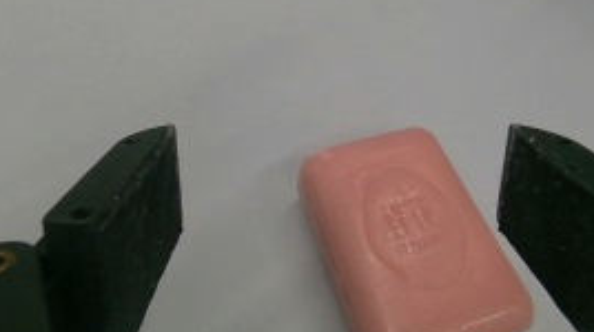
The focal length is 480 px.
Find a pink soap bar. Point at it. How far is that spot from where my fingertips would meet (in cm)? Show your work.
Where the fingertips would meet: at (331, 160), depth: about 11.4 cm
Pink soap bar: at (433, 293), depth: about 14.1 cm
Ahead = object depth - fingertip depth = 14.1 - 11.4 = 2.7 cm
Right of the fingertips: about 3.2 cm
Down from the fingertips: about 4.1 cm
Distance = sqrt(ahead^2 + right^2 + down^2) = sqrt(2.7^2 + 3.2^2 + 4.1^2) = 5.9 cm
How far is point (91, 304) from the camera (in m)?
0.067
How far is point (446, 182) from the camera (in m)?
0.163
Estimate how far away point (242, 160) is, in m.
0.198
